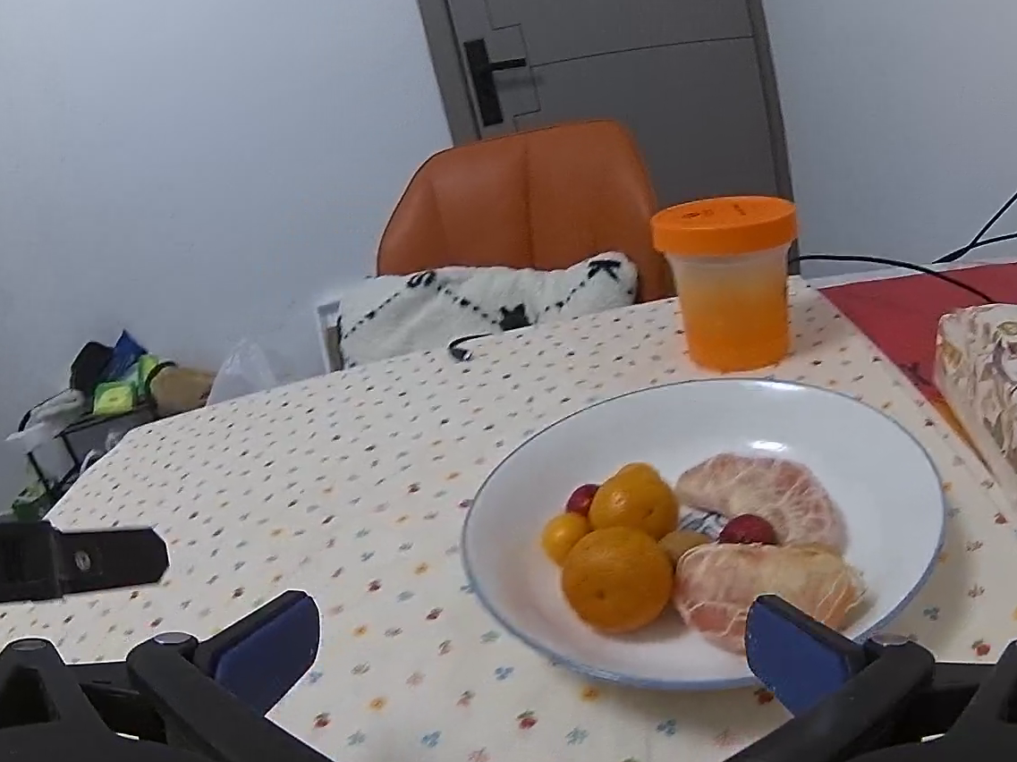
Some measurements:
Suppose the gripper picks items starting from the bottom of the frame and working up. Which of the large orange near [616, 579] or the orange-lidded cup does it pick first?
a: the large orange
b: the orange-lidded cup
a: the large orange
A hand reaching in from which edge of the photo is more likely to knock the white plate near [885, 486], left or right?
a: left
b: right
b: right
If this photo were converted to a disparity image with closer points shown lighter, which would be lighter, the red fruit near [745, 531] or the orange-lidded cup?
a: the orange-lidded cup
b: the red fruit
b: the red fruit
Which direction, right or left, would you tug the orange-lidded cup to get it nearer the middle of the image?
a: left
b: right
a: left
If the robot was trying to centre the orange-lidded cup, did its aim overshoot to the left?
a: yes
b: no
a: yes
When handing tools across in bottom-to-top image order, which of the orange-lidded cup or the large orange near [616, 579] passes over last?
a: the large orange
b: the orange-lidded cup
b: the orange-lidded cup
